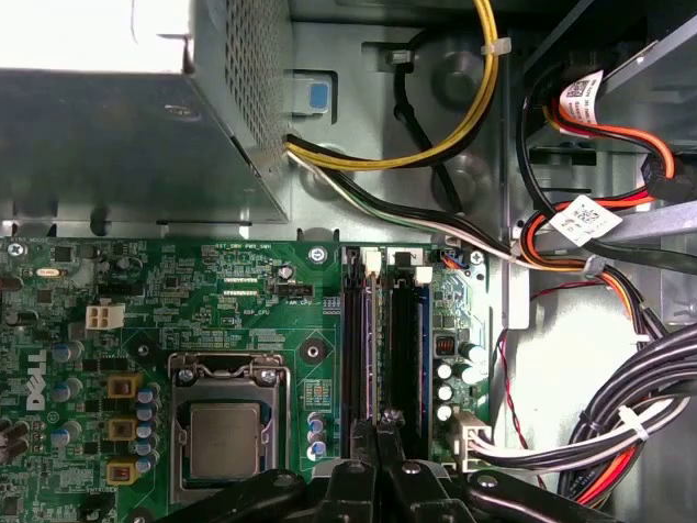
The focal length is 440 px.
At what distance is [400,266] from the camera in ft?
0.609

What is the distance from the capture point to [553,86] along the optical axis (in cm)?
15.6

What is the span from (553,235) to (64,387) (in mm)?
215

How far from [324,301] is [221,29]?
0.138m

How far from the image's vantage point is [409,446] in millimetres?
181

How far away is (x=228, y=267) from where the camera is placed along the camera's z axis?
196 mm

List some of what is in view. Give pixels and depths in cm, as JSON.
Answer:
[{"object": "processor socket", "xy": [224, 444], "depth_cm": 18.6}, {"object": "metal power supply box", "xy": [117, 142], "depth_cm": 8.5}, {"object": "green motherboard", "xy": [273, 318], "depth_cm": 19.6}]

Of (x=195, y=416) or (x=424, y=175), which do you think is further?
(x=424, y=175)

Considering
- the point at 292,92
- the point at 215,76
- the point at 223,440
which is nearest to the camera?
the point at 215,76

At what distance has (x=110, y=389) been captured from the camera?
18.5 centimetres

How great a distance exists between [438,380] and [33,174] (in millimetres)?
161

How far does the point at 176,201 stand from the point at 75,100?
90mm

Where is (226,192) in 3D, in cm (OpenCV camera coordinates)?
(-3.8, -2.1, 13.5)

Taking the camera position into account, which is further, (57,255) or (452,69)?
(452,69)

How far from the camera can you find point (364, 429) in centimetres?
14.0

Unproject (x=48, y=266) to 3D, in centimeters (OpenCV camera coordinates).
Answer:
(-13.4, 0.2, 19.2)

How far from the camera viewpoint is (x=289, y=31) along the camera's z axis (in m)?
0.194

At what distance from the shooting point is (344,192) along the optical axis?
0.625 ft
